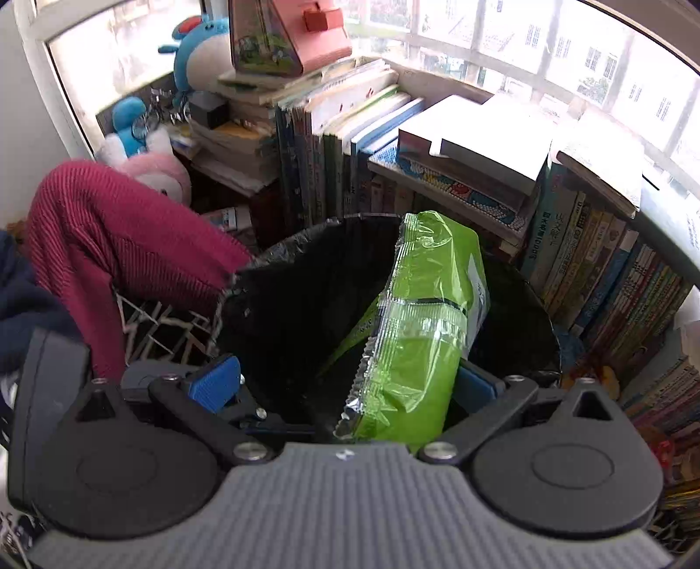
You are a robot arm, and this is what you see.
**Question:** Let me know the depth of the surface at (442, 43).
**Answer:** about 423 millimeters

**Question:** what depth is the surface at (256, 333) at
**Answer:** about 307 millimeters

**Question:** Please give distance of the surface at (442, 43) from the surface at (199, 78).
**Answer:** about 428 millimeters

